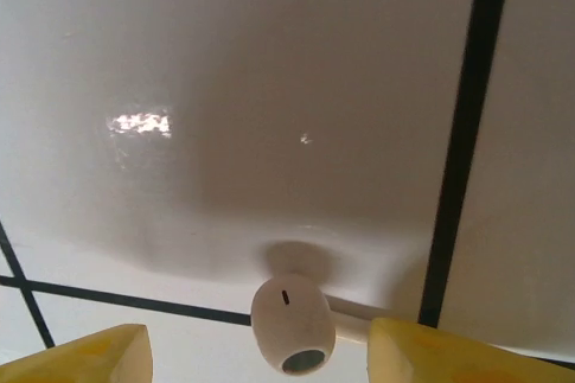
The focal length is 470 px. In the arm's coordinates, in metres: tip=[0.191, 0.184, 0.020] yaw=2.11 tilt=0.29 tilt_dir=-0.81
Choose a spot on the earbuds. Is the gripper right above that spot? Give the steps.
Earbuds: pixel (292, 325)
Where the gripper would land: (257, 346)
Gap right in the picture ≈ 0.007 m
Gap up in the picture ≈ 0.010 m
Picture right, in the arm's axes = (cos(yaw), sin(yaw)) = (cos(2.11), sin(2.11)) = (-0.513, 0.858)
Picture up, in the arm's axes = (-sin(yaw), cos(yaw)) = (-0.858, -0.513)
Move = gap right * picture right + gap up * picture up = 0.007 * (-0.513, 0.858) + 0.010 * (-0.858, -0.513) = (-0.012, 0.001) m
Goal = tip + move = (0.191, 0.184) + (-0.012, 0.001) = (0.179, 0.185) m
Length of the move = sqrt((-0.012)^2 + 0.001^2) = 0.012 m
Lined up (within 0.02 m)? 0.012 < 0.02, so yes
